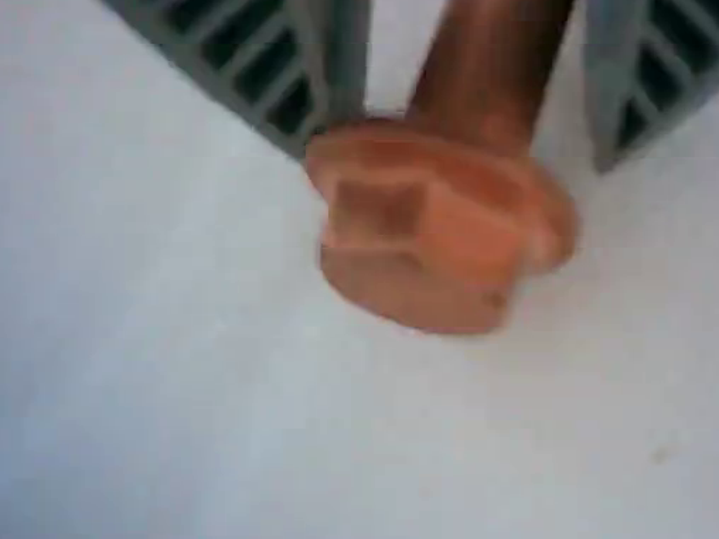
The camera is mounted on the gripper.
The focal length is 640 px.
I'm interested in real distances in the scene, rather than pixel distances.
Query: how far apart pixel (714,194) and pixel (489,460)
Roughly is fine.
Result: Approximately 8 cm.
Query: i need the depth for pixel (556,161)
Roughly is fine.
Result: Approximately 14 cm.
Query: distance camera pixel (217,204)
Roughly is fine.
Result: Approximately 13 cm.
